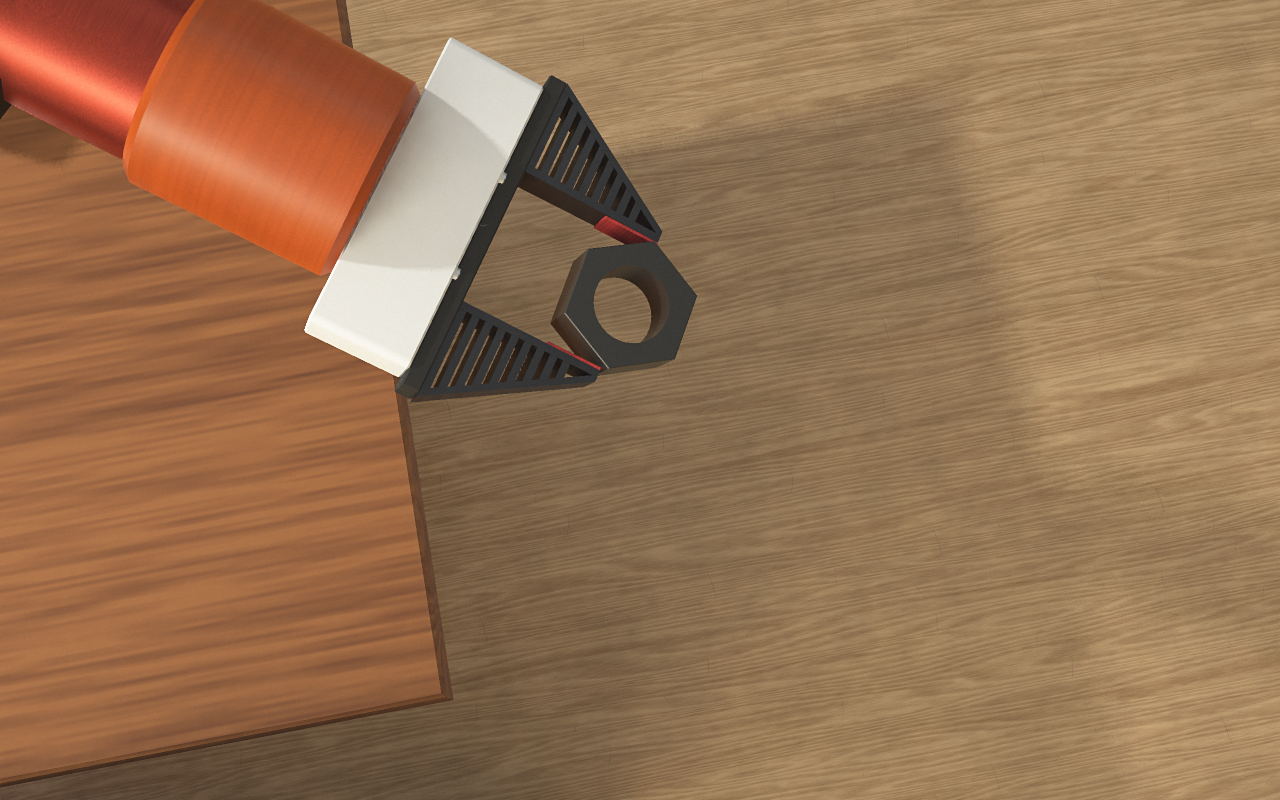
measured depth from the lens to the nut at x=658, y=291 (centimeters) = 46
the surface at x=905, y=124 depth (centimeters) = 150
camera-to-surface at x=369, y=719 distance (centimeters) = 135
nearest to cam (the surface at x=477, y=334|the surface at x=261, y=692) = surface at x=477, y=334
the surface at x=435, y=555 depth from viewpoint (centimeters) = 139
